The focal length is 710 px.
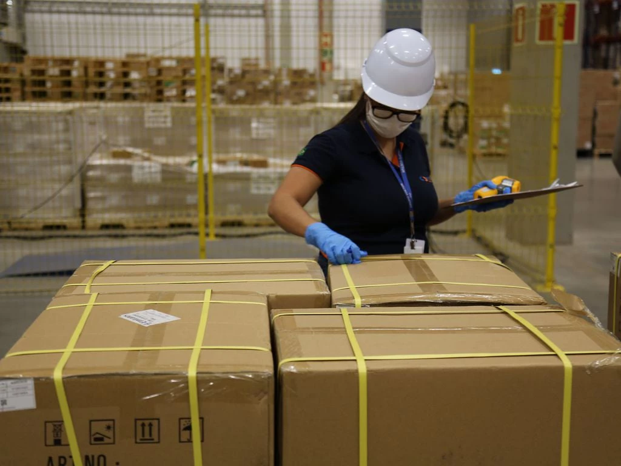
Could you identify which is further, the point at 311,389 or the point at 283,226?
the point at 283,226

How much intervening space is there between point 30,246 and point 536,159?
508 centimetres

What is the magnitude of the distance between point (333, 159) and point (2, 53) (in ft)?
21.7

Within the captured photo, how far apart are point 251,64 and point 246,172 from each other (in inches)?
65.7

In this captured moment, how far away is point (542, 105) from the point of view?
6.78 meters

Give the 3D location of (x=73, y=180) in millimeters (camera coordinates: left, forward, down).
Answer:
(2493, 7473, -551)

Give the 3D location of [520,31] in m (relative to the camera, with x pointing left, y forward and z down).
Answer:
(-2.06, 6.98, -1.97)

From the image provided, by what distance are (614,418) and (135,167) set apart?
21.6ft

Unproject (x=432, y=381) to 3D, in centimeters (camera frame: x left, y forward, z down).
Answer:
(-25, 146, 30)

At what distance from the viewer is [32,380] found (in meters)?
1.39

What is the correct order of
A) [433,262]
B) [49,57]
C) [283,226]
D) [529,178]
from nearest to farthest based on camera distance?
[433,262] → [283,226] → [529,178] → [49,57]

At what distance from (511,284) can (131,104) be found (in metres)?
6.08

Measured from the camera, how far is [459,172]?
1062 cm

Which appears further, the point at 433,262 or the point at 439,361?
the point at 433,262

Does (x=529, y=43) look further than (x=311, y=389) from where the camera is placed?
Yes

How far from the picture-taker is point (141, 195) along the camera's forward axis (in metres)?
7.59

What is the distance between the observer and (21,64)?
7512 mm

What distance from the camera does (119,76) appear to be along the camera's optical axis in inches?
316

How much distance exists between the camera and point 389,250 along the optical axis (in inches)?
111

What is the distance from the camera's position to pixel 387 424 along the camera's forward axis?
1.46m

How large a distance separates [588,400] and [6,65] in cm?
734

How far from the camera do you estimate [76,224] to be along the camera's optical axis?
7648 millimetres

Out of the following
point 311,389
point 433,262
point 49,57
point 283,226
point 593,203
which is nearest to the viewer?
point 311,389
